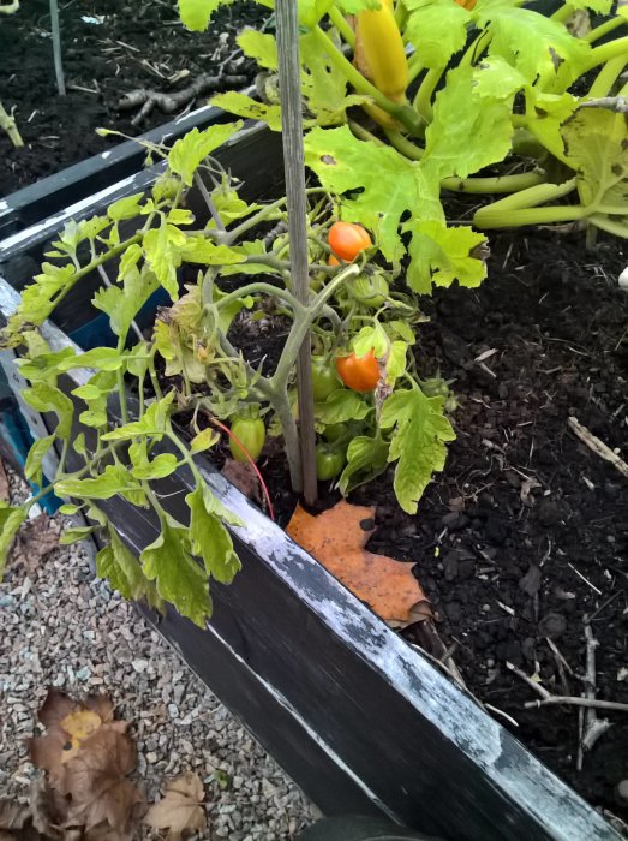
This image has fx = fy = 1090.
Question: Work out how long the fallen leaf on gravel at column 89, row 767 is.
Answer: ~6.4 inches

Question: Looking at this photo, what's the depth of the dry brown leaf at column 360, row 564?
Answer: ~37.6 inches

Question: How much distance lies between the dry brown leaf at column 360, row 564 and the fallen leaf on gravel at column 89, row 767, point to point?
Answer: ~15.0 inches

